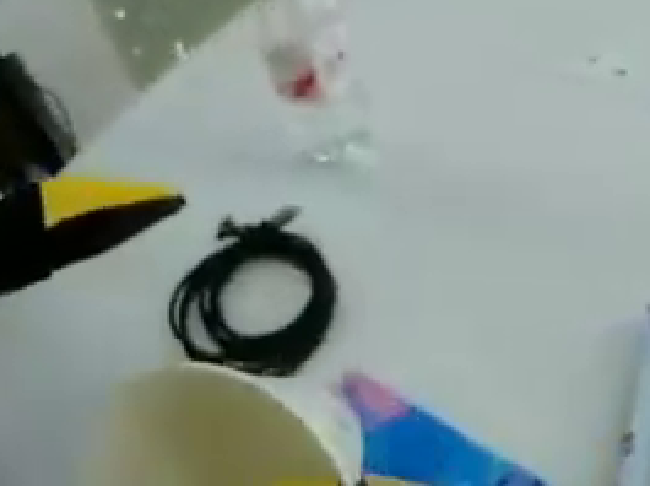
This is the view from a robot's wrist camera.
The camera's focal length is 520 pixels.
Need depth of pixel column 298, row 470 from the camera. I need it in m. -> 0.109 m
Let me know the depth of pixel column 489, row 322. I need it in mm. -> 279 mm
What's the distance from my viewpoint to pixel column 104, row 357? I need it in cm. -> 33.9 cm
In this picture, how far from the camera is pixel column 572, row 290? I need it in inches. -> 10.9 in
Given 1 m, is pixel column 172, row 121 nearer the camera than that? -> Yes
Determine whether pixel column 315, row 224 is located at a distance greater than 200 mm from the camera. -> Yes
